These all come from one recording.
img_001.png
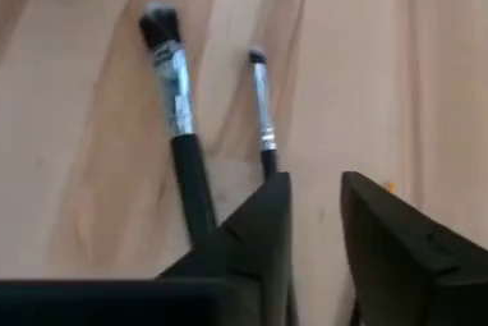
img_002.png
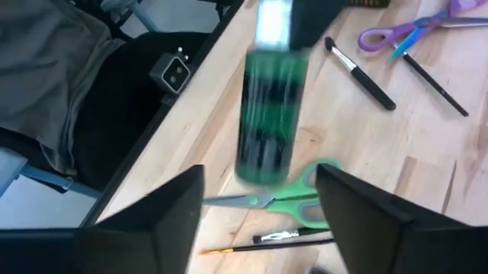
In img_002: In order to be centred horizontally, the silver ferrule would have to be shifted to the left.
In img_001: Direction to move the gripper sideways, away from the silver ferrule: right.
